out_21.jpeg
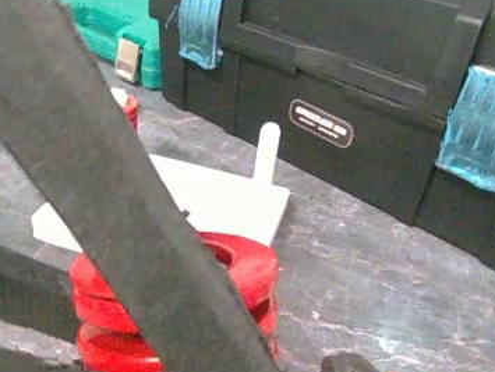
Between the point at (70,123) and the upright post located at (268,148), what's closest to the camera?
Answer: Should be the point at (70,123).
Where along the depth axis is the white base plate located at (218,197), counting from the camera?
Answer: It's roughly 405 millimeters from the lens.
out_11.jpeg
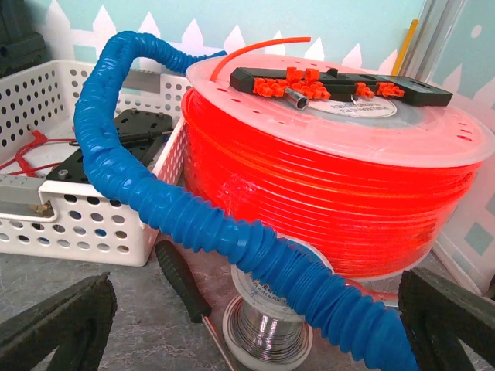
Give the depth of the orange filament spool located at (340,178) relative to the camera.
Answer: It's about 204 millimeters away.
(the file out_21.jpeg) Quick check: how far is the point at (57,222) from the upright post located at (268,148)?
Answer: Around 153 millimeters, point to point.
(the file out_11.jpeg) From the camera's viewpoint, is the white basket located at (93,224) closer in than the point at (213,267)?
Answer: yes
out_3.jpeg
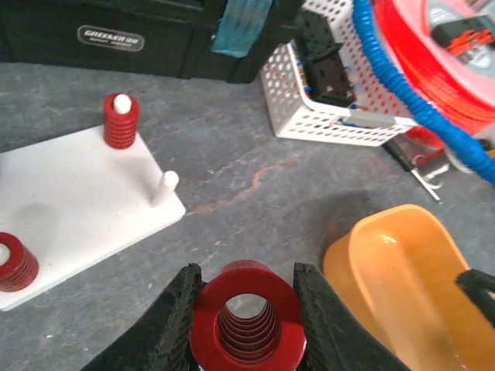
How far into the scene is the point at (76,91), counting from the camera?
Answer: The point at (76,91) sits about 327 millimeters away.
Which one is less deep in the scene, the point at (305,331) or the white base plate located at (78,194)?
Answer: The point at (305,331) is closest.
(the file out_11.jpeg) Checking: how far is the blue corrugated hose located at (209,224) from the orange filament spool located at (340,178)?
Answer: I get 104 millimeters.
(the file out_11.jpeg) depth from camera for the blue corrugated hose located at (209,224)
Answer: 146 millimeters from the camera.
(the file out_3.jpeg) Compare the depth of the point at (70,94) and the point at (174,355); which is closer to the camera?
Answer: It looks like the point at (174,355) is nearer.
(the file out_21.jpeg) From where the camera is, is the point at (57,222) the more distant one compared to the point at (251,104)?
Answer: no
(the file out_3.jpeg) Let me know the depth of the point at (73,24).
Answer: It's about 280 millimeters away.
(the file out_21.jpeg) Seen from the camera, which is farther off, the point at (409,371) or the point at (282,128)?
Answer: The point at (282,128) is further away.
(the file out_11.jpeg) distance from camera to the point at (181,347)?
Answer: Looks like 192 millimeters.
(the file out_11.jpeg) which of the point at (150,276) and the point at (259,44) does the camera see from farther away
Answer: The point at (259,44) is further.
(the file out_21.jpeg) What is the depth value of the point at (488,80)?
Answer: Maybe 337 millimeters.
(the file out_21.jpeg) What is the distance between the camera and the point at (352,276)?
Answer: Its depth is about 373 millimeters.
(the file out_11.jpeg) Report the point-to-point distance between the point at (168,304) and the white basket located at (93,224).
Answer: It's about 78 millimeters.
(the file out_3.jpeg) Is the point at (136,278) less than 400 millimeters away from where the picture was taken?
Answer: yes
